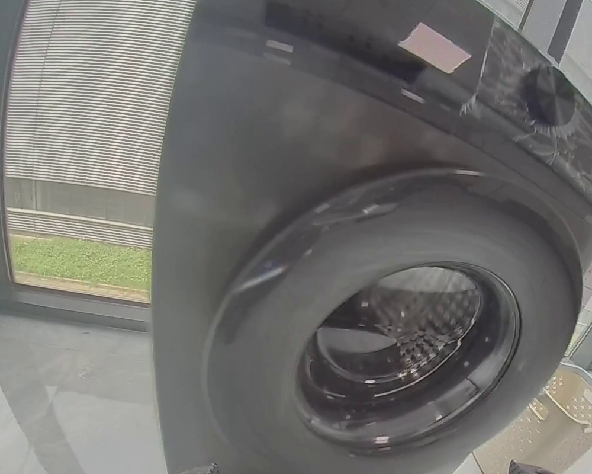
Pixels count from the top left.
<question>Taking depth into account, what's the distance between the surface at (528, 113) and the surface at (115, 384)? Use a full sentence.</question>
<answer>Between the surface at (528, 113) and the surface at (115, 384), the distance is 96.1 centimeters.</answer>
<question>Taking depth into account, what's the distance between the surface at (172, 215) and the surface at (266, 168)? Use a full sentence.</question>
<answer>Between the surface at (172, 215) and the surface at (266, 168), the distance is 8.0 centimeters.</answer>
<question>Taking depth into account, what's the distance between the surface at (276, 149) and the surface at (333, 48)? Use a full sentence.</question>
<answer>Between the surface at (276, 149) and the surface at (333, 48), the distance is 8.1 centimeters.</answer>
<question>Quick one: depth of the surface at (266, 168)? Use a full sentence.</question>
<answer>From where the picture was taken, the surface at (266, 168) is about 23.5 centimeters away.</answer>
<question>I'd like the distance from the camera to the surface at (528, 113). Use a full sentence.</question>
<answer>The distance from the camera to the surface at (528, 113) comes out to 22.3 centimeters.</answer>
